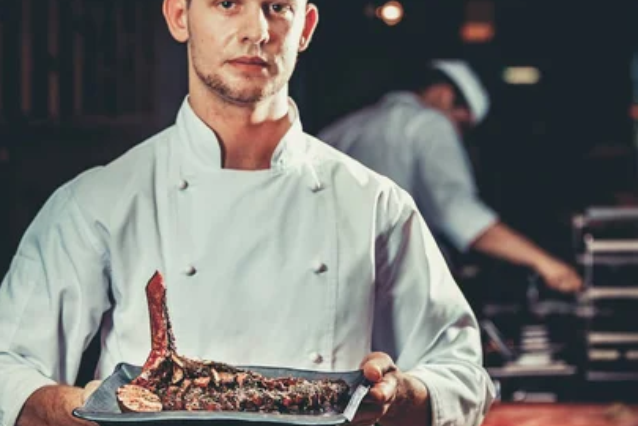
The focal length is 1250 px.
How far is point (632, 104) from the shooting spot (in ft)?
34.3

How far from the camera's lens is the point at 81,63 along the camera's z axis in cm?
589

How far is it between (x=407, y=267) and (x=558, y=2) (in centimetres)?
816

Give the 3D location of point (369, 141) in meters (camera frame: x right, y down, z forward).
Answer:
(0.23, -0.33, 5.73)

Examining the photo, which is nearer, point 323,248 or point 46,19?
point 323,248

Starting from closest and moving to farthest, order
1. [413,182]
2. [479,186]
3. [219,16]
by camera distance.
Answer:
[219,16] < [413,182] < [479,186]

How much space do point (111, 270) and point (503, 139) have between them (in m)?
7.82

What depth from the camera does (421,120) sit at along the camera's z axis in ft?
18.6

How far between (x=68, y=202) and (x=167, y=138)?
0.23 m

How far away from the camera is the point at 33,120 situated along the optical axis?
5.67 metres

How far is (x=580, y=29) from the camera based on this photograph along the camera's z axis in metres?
10.3

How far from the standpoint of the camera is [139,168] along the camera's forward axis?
7.87 feet

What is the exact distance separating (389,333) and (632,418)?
5.74 feet

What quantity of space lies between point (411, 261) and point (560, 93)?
8.12 m

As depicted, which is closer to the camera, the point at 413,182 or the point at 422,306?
the point at 422,306

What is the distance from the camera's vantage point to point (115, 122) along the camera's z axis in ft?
19.6

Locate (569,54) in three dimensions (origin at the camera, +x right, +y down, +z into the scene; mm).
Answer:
(2074, -1311, 10306)

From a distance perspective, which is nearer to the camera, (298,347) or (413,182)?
(298,347)

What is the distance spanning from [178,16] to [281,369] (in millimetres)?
708

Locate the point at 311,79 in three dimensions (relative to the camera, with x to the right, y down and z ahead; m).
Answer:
(-0.05, -0.91, 8.54)

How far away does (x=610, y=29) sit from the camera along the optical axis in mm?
10319

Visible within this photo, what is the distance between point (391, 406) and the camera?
7.11ft

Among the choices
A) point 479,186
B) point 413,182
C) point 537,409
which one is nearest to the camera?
point 537,409
